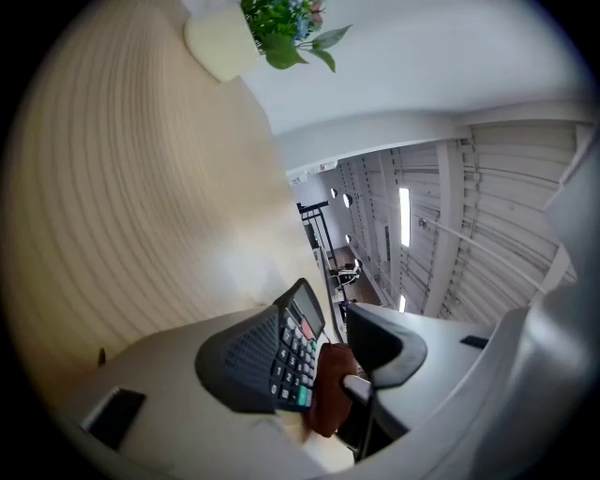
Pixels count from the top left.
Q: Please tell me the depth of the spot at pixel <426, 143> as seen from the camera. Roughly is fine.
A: Roughly 1.8m
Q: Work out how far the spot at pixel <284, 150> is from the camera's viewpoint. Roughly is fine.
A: Roughly 1.0m
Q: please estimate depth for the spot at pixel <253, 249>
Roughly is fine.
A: Roughly 0.2m
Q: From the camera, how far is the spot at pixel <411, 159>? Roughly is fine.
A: Roughly 2.4m
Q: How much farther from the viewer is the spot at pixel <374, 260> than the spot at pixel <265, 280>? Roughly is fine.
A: Roughly 4.6m
